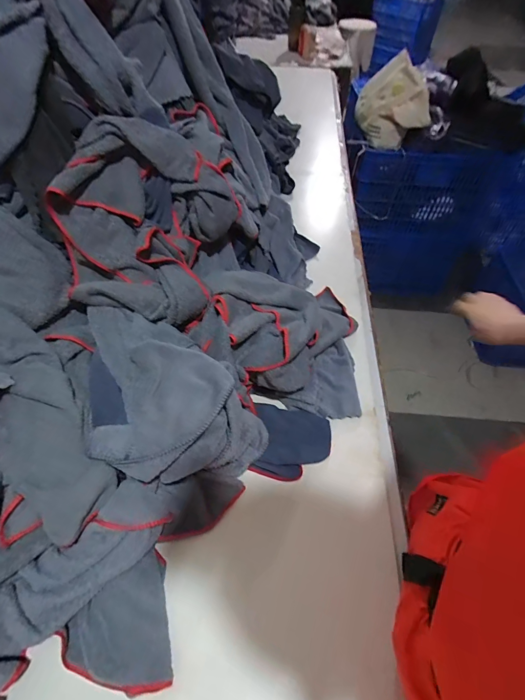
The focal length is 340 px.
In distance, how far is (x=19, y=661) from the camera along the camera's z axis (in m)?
0.38

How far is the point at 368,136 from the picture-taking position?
1.27 meters

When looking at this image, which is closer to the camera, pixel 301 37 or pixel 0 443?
pixel 0 443

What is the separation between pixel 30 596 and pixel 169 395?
0.27m

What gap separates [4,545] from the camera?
401 mm

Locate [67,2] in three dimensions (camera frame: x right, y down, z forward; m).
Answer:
(-0.256, -0.456, 0.451)

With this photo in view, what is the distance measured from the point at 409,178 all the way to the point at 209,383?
4.052 ft

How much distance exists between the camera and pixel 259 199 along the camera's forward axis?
0.70 meters

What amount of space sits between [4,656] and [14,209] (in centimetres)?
57.1

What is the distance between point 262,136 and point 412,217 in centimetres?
86.3

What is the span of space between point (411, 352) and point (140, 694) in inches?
57.14

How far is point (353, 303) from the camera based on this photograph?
2.392 feet

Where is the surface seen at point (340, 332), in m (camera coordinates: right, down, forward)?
(0.149, -0.033, 0.658)

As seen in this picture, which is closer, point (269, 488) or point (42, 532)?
point (42, 532)

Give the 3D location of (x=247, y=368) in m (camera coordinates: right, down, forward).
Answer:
(-0.023, 0.028, 0.532)

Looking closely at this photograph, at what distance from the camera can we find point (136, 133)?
1.632 feet

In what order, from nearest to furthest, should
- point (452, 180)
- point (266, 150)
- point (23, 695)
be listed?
point (23, 695) → point (266, 150) → point (452, 180)

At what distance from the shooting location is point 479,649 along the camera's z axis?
0.25 metres

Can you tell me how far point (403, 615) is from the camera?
35.8 cm

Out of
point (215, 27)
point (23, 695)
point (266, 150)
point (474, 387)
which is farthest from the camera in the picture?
point (215, 27)

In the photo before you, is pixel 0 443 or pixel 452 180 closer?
pixel 0 443

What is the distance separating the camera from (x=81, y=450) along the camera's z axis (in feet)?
1.44

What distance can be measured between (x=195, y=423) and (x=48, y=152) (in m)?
0.43
